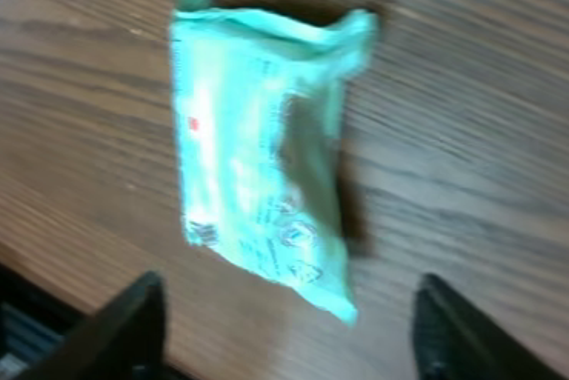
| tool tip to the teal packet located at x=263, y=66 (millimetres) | 75 |
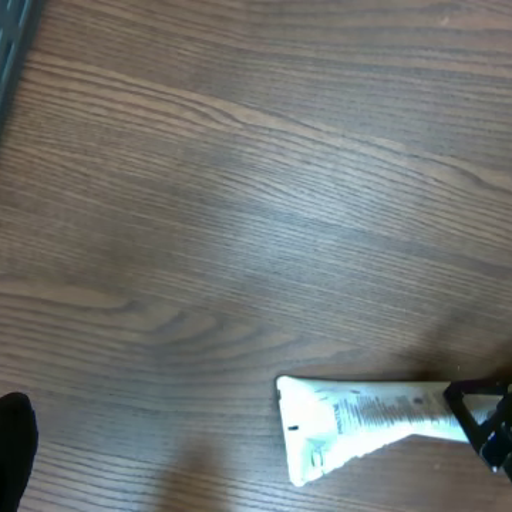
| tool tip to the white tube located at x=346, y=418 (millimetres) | 268 |
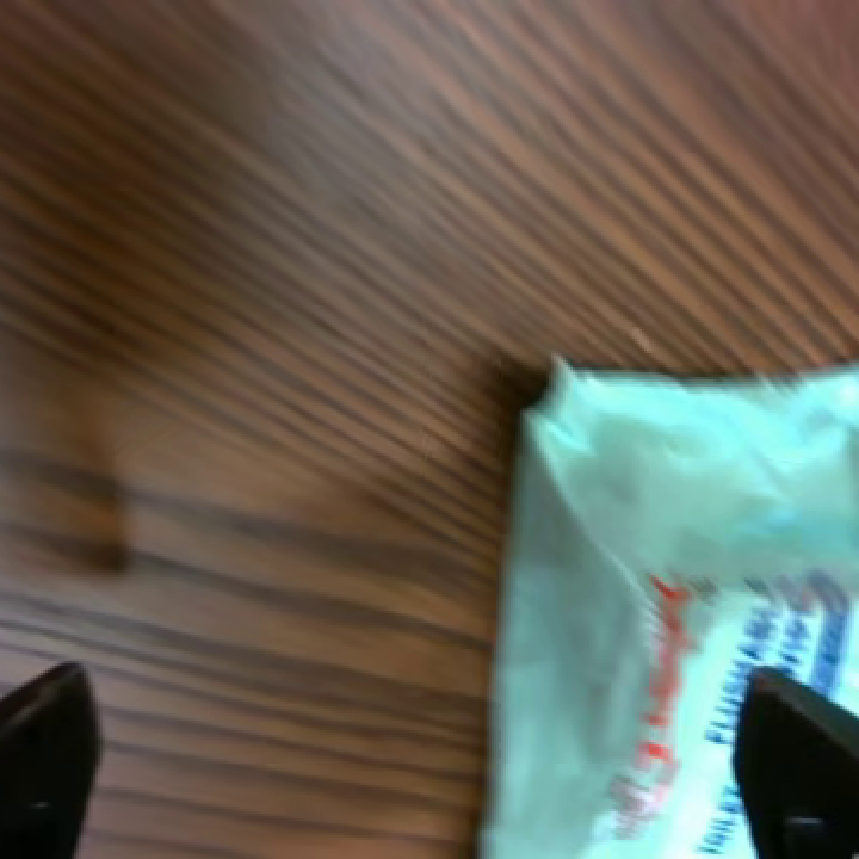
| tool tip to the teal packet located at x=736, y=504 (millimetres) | 75 |
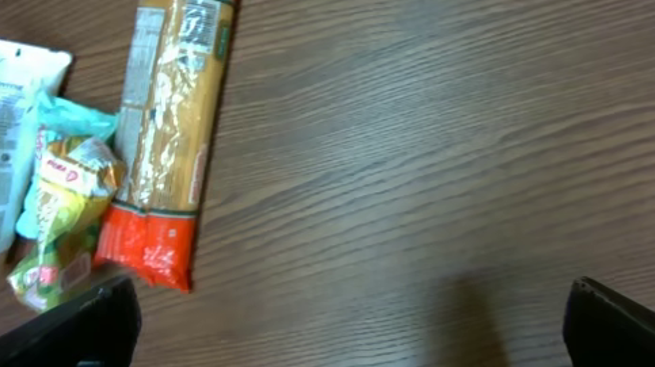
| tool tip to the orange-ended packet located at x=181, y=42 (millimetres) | 312 |
